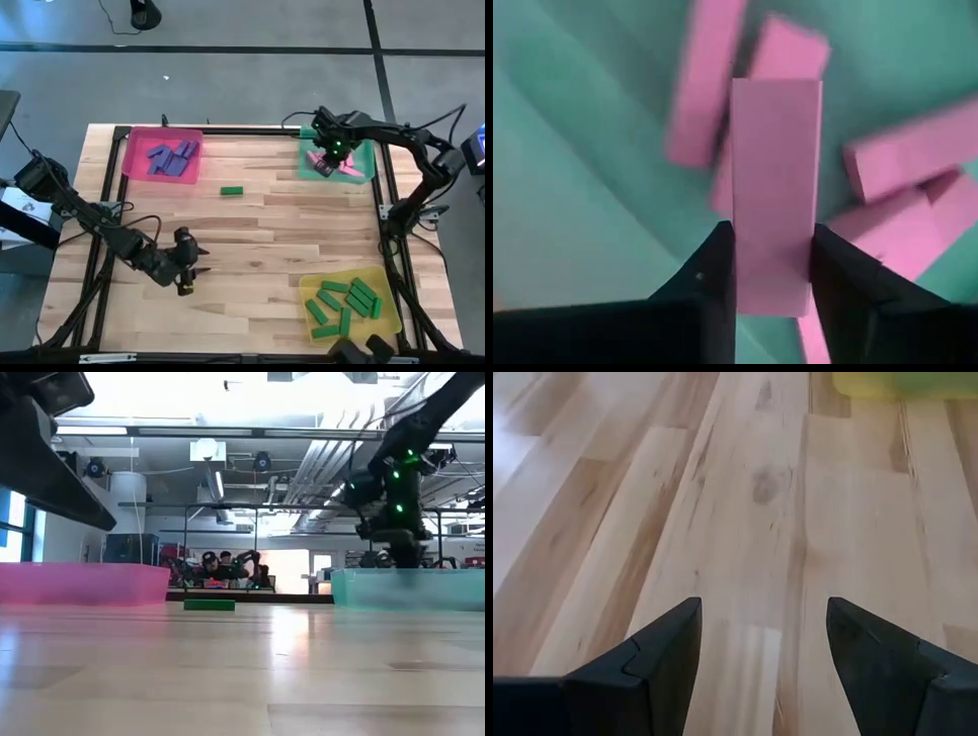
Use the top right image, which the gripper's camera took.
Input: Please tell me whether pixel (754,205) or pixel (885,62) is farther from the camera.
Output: pixel (885,62)
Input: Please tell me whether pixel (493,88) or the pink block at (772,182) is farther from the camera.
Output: pixel (493,88)
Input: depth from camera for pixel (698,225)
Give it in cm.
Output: approx. 15.9 centimeters
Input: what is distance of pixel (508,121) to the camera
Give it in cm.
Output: approx. 13.9 centimeters
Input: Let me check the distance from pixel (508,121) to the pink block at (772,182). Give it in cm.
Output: approx. 11.6 centimeters
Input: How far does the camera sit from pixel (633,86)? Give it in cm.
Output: approx. 13.9 centimeters
